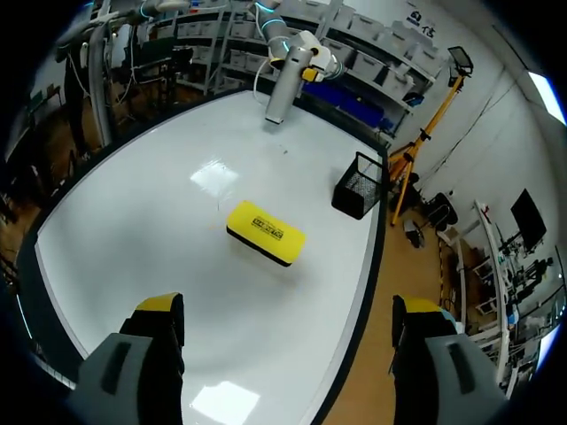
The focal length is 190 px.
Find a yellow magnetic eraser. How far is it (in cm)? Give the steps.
Pixel: (251, 225)
Opposite edges: (231, 214), (299, 253)
Apparent size = sqrt((299 - 231)^2 + (253 - 214)^2) = 78 px
Actual size: about 10.8 cm
Distance = focal length * actual size / apparent size = 190 * 10.8 / 78 = 26.3 cm
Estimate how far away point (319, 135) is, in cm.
53.1
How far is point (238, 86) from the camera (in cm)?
194.1
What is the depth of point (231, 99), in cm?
53.0
